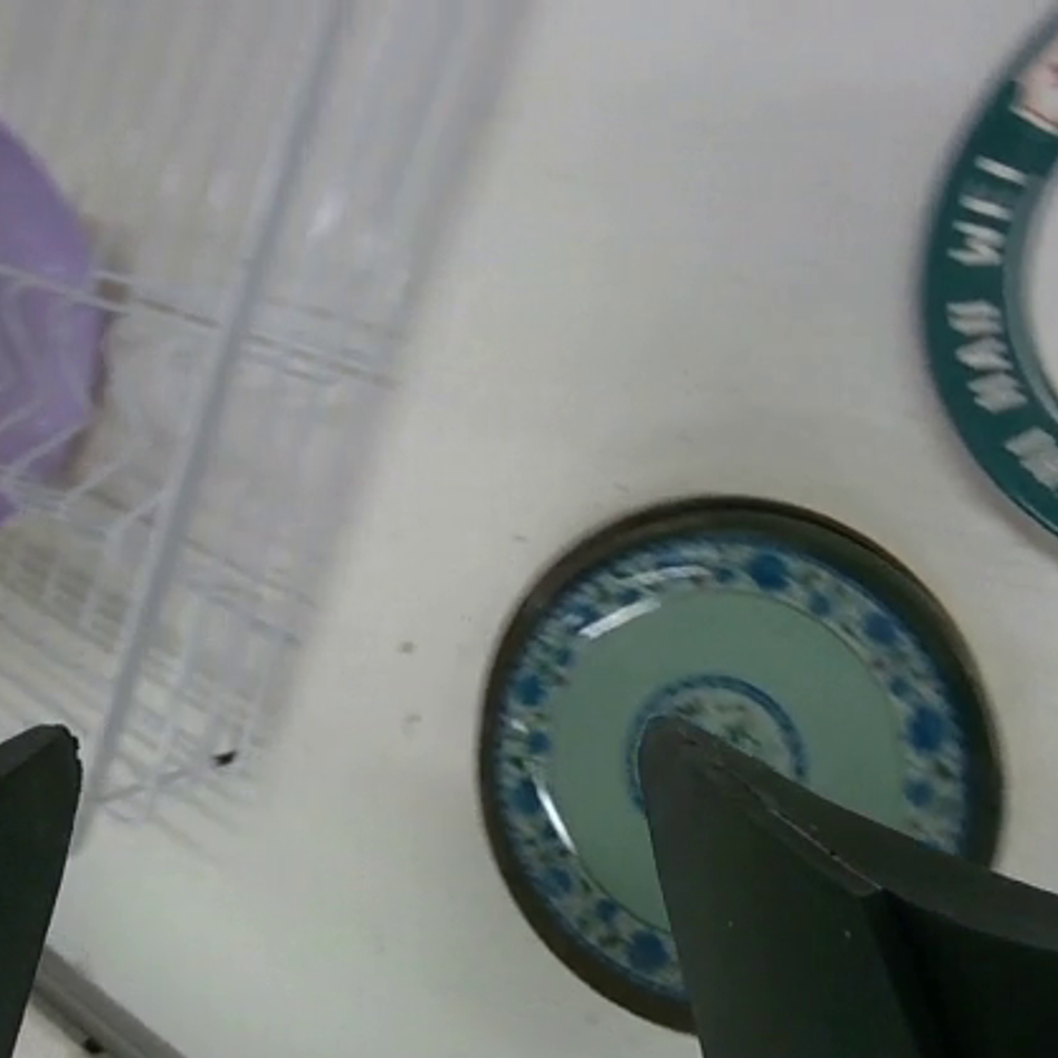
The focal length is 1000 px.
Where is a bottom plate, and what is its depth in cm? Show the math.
Location: (745, 618)
Edges: (500, 860), (942, 613)
Size in pixels = √((942 - 500)² + (860 - 613)²) = 506 px
True size ≈ 15.0 cm
Depth = focal length · true size / size in pixels = 1000 · 15.0 / 506 = 29.6 cm
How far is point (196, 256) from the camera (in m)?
0.444
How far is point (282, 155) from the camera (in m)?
0.417
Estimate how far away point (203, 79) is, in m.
0.445
